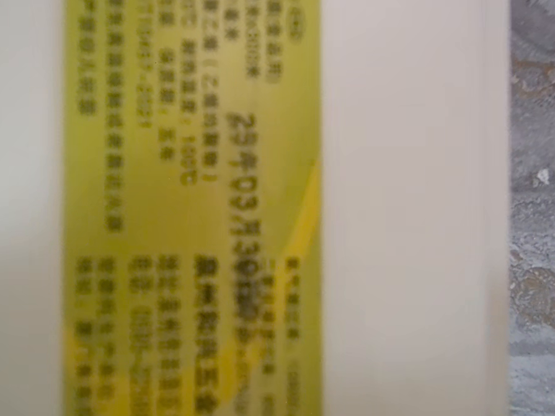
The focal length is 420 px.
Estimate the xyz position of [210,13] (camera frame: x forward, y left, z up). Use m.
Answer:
(0.054, 0.009, 0.025)

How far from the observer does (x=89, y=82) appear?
52 mm

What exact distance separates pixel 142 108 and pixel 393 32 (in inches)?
1.43

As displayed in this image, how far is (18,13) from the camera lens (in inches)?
1.99

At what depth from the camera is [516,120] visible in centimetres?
20.5

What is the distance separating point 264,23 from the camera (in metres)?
0.055

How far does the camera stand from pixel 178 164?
0.175 ft

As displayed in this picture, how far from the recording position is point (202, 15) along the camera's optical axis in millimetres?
54

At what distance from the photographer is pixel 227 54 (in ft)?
0.178

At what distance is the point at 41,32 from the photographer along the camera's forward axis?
5.1cm

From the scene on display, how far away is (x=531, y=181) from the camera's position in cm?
20.9

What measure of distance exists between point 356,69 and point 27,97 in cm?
4.4

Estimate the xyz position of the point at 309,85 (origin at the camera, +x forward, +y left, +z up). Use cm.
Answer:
(5.6, -0.4, 1.6)

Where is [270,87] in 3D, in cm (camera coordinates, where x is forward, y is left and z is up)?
(5.5, 0.1, 1.5)
